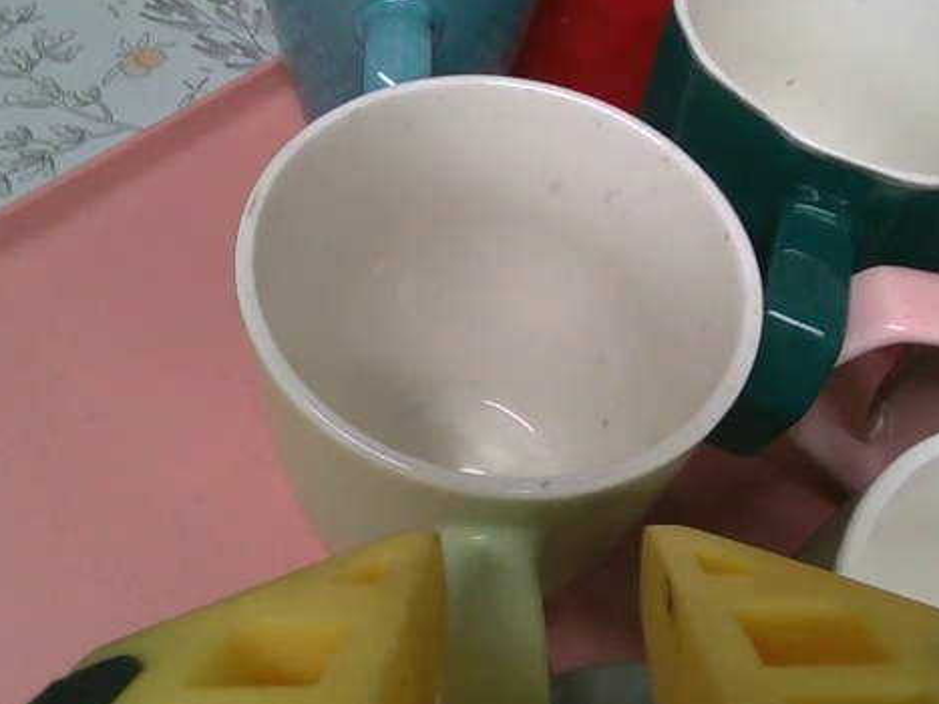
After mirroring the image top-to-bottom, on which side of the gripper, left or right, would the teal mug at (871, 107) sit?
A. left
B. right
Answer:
B
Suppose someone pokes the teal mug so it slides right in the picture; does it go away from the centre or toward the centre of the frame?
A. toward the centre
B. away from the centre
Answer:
B
